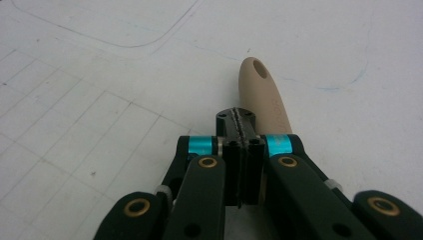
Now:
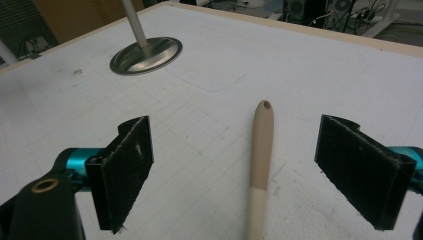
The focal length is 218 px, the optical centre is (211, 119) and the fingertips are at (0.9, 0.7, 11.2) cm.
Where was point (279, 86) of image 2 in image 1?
[262, 26]
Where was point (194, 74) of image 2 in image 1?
[85, 12]
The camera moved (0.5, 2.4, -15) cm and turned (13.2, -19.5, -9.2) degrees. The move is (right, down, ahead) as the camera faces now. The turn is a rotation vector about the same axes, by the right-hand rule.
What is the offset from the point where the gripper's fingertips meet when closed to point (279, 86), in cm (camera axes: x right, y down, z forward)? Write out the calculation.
In image 1: (262, 26)
Lens distortion: small
Without the rotation = (262, 26) rotated by (-13.2, 19.5, 9.2) degrees = (356, 87)
Disparity in x = 356 - 279 = 77 px
Pixels from centre = 356 - 211 = 145 px
Depth = (focal length * move right - pixels from centre * move ahead) / disparity = (218 * 0.5 - 145 * (-15)) / 77 = (109 - (-2175)) / 77 = 2284 / 77 = 29.7 cm
Right of the camera = (x - centre x) * depth / focal length = (279 - 211) * 29.7 / 218 = 9.3 cm
Down from the camera = (y - centre y) * depth / focal length = (86 - 119) * 29.7 / 218 = -4.5 cm
Offset = (right, down, depth) - fingertips = (9.3, -4.5, 29.7) - (0.9, 0.7, 11.2) = (8.4, -5.2, 18.5) cm
Between the fingers? no
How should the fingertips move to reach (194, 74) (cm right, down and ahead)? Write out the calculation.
In image 1: (85, 12)
Lens distortion: small
Without the rotation = (85, 12) rotated by (-13.2, 19.5, 9.2) degrees = (187, 67)
Disparity in x = 187 - 194 = -7 px, too small to triangulate
Estimated depth ≈ 35.7 cm
Right of the camera = (x - centre x) * depth / focal length = (194 - 211) * 35.7 / 218 = -2.8 cm
Down from the camera = (y - centre y) * depth / focal length = (74 - 119) * 35.7 / 218 = -7.4 cm
Offset = (right, down, depth) - fingertips = (-2.8, -7.4, 35.7) - (0.9, 0.7, 11.2) = (-3.7, -8.1, 24.5) cm
Between the fingers? no
